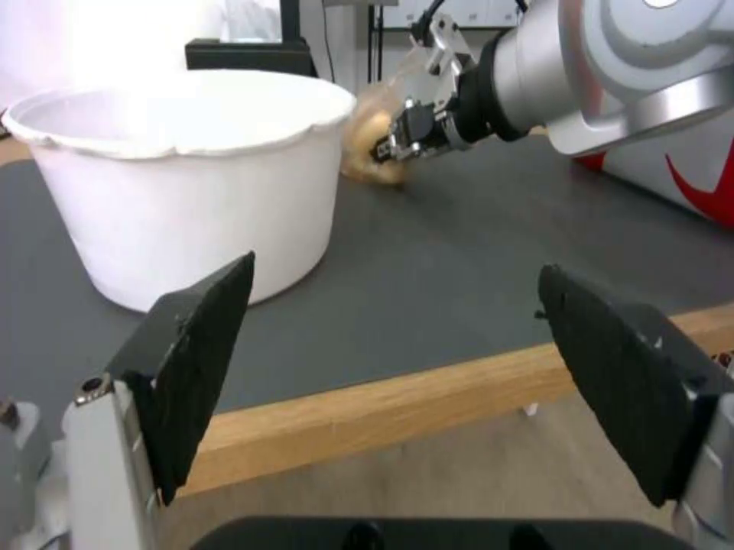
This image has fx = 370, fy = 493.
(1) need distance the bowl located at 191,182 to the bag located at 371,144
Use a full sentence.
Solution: Measured point to point, the bowl located at 191,182 and the bag located at 371,144 are 25.9 centimetres apart.
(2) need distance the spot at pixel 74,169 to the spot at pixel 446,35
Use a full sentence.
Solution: Measured point to point, the spot at pixel 74,169 and the spot at pixel 446,35 are 29.3 centimetres apart.
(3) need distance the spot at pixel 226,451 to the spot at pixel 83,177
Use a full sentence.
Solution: Measured point to point, the spot at pixel 226,451 and the spot at pixel 83,177 are 12.9 centimetres apart.
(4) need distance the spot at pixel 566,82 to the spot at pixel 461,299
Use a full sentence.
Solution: Measured point to point, the spot at pixel 566,82 and the spot at pixel 461,299 are 13.0 centimetres apart.
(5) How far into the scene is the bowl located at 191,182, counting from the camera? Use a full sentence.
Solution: From the lens, the bowl located at 191,182 is about 19.2 centimetres away.
